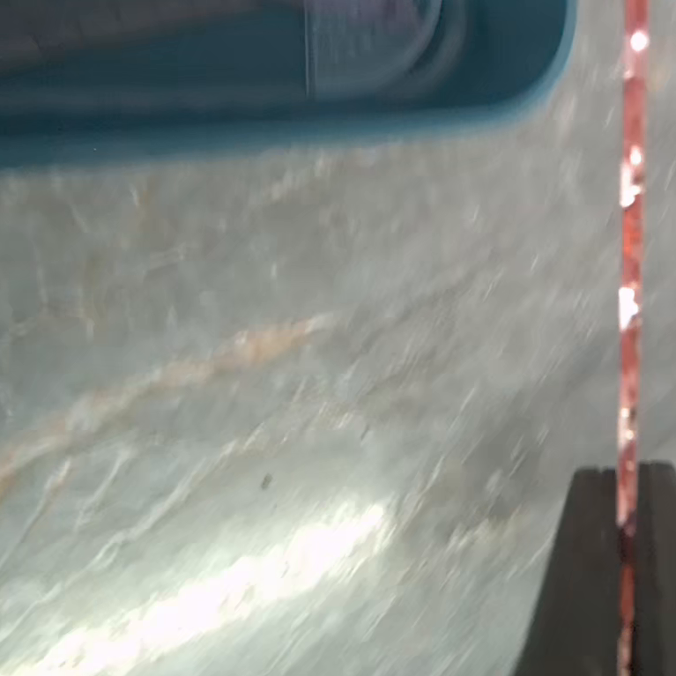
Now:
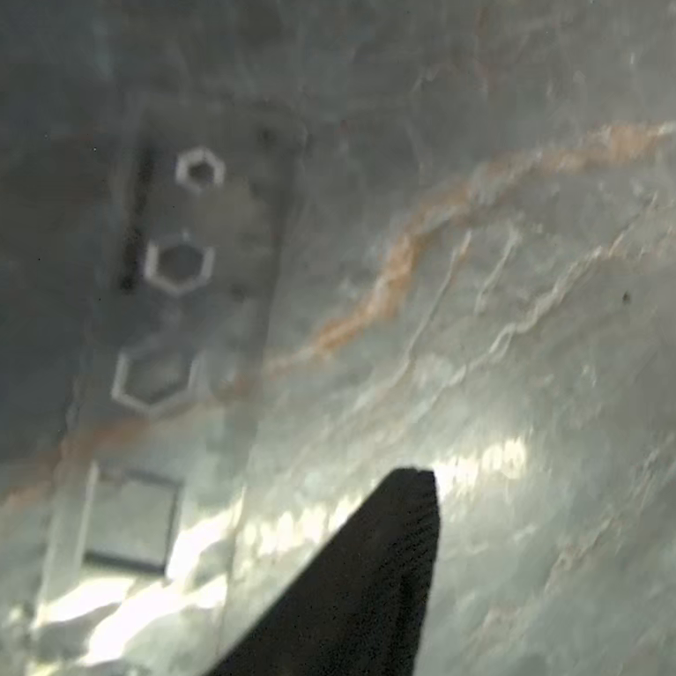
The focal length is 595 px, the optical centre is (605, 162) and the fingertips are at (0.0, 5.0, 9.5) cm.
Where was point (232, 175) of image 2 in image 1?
out of view
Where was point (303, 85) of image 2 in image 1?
out of view
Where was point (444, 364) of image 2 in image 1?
[34, 585]
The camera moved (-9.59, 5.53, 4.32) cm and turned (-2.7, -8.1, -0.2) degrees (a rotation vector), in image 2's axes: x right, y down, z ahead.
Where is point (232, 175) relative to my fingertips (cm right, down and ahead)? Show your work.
Match in image 1: out of view, so can't triangulate
Estimated depth: about 12.3 cm
Right of the camera = (x - centre x) * depth / focal length = (232 - 605) * 12.3 / 595 = -7.7 cm
Down from the camera = (y - centre y) * depth / focal length = (175 - 162) * 12.3 / 595 = 0.3 cm
From the fingertips = (right, down, depth) - fingertips = (-7.7, 0.3, 12.3) - (0.0, 5.0, 9.5) = (-7.7, -4.7, 2.8) cm
Between the fingers? no
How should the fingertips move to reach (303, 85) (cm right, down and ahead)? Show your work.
Match in image 1: out of view, so can't triangulate
Estimated depth: about 13.0 cm
Right of the camera = (x - centre x) * depth / focal length = (303 - 605) * 13.0 / 595 = -6.6 cm
Down from the camera = (y - centre y) * depth / focal length = (85 - 162) * 13.0 / 595 = -1.7 cm
From the fingertips = (right, down, depth) - fingertips = (-6.6, -1.7, 13.0) - (0.0, 5.0, 9.5) = (-6.6, -6.7, 3.5) cm
Between the fingers? no
